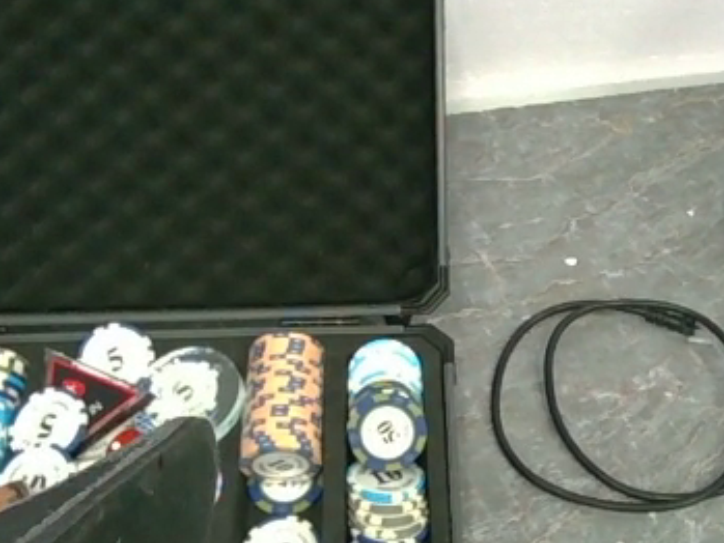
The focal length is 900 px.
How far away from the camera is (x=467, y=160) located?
2.114 ft

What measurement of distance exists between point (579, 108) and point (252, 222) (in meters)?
0.29

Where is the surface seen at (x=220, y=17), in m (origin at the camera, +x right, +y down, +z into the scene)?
(-0.074, -0.137, 0.507)

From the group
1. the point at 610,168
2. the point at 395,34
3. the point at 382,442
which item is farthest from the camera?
the point at 610,168

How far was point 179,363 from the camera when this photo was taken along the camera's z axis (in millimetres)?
488

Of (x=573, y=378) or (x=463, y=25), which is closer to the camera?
(x=573, y=378)

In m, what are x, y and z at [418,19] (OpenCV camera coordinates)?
(0.032, -0.137, 0.497)

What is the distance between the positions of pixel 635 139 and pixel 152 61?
34.3cm

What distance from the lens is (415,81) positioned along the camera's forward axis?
0.50 meters

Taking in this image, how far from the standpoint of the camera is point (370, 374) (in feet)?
1.56

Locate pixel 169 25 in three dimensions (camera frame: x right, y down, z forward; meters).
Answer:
(-0.102, -0.132, 0.509)

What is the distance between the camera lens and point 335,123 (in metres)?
0.51

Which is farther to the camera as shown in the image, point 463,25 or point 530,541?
point 463,25

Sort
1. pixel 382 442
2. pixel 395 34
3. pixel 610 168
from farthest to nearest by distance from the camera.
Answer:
pixel 610 168
pixel 395 34
pixel 382 442

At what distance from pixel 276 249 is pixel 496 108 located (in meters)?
0.24

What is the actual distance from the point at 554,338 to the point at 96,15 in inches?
12.33

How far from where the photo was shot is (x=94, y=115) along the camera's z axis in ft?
1.70

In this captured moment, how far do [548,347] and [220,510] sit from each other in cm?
21.7

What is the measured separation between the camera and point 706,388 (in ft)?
1.71

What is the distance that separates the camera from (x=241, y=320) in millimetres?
506

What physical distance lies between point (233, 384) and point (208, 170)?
0.404 feet

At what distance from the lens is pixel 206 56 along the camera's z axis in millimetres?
511
